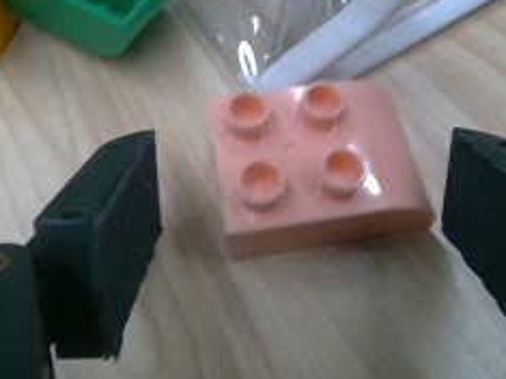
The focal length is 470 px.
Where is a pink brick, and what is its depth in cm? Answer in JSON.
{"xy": [321, 186], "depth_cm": 9.2}
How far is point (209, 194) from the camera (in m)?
0.112
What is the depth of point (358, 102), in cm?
10.4
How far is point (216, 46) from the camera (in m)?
0.135
